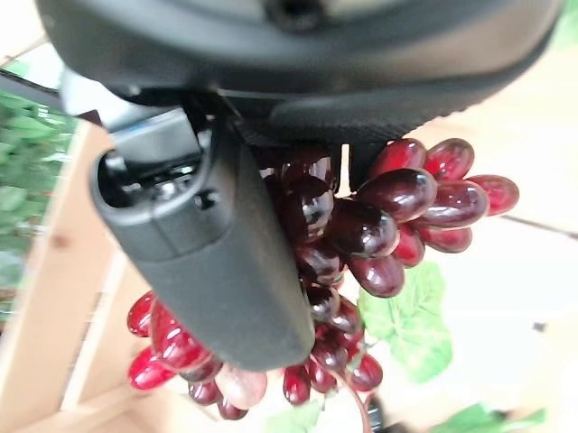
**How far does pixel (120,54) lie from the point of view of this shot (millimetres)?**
Roughly 41 millimetres.

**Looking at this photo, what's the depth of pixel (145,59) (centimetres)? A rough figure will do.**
Roughly 4 centimetres.

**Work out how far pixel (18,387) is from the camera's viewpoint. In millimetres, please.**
Roughly 206 millimetres.

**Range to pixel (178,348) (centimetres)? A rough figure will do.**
Roughly 8 centimetres.

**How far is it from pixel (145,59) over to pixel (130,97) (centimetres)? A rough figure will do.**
Roughly 1 centimetre.

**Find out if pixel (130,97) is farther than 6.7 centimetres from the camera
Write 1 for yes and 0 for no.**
0

